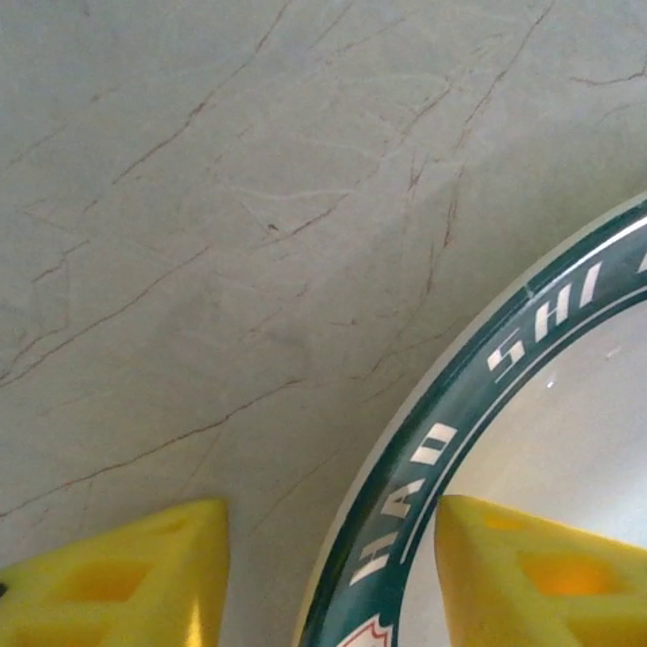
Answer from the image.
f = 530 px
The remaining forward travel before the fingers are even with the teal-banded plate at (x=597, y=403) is 2.1 centimeters.
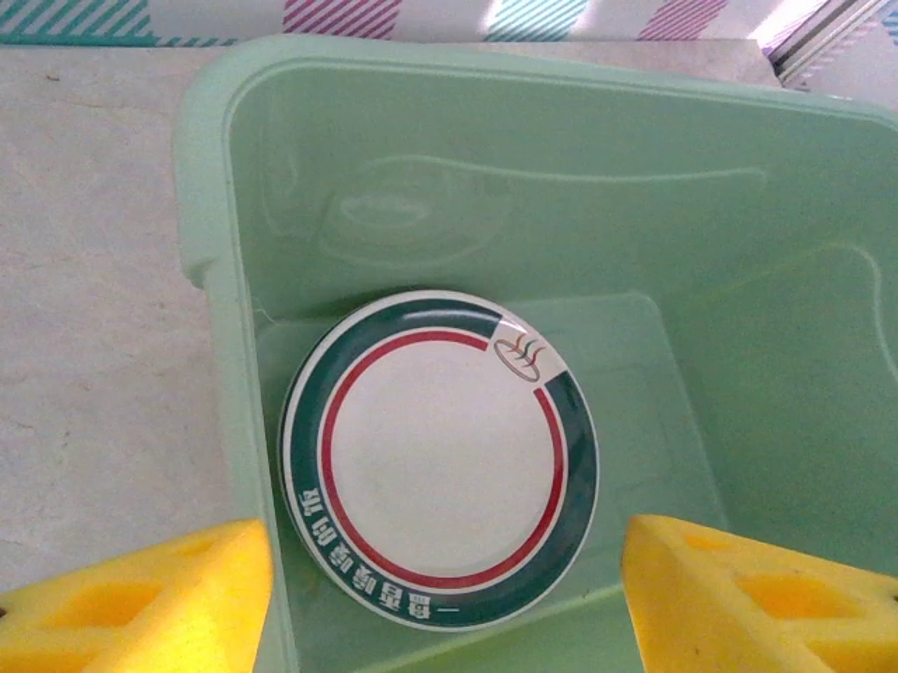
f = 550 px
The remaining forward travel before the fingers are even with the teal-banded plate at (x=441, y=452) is 17.4 centimeters.
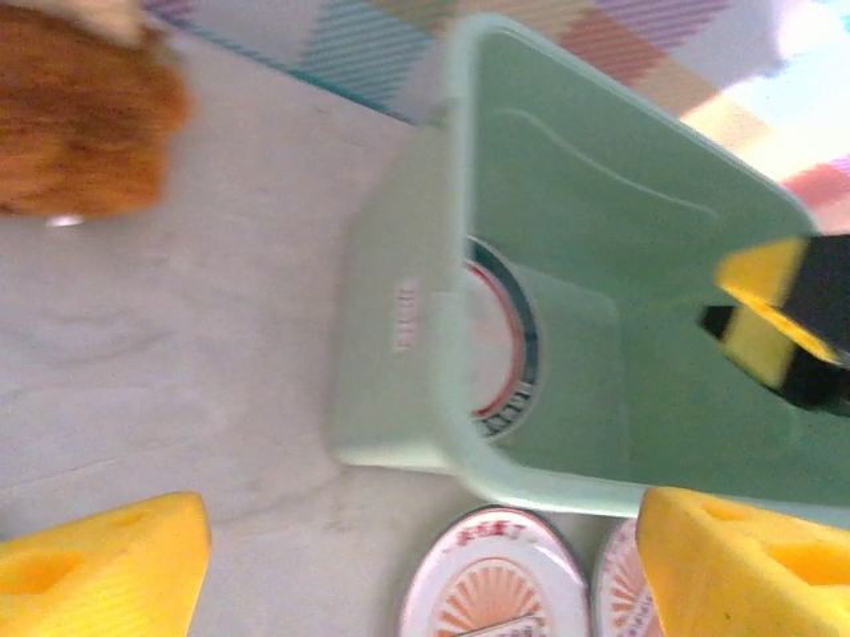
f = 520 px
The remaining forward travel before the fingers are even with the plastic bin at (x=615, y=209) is 35.0 centimeters.
